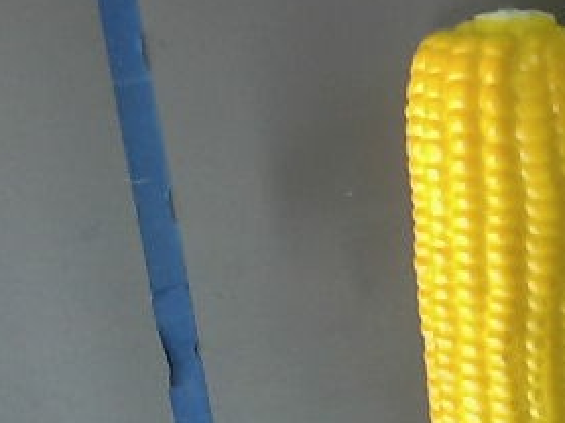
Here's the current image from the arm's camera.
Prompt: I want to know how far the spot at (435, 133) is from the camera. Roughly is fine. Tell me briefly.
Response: In this image, the depth of the spot at (435, 133) is roughly 0.20 m.

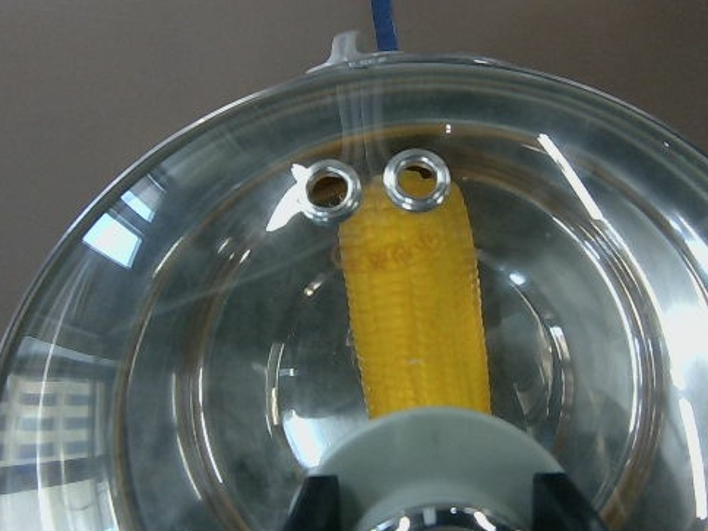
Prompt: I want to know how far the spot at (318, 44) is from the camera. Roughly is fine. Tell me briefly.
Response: In this image, the depth of the spot at (318, 44) is roughly 0.33 m.

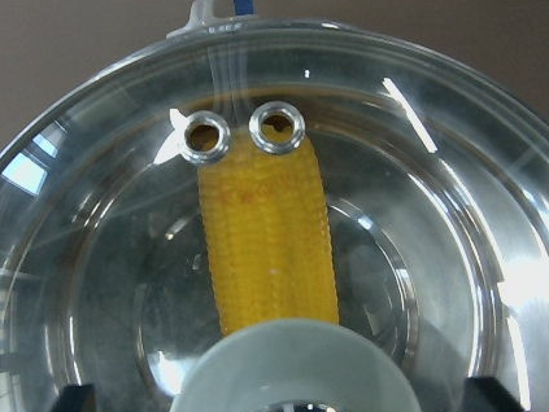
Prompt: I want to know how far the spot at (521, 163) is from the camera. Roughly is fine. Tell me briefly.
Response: In this image, the depth of the spot at (521, 163) is roughly 0.20 m.

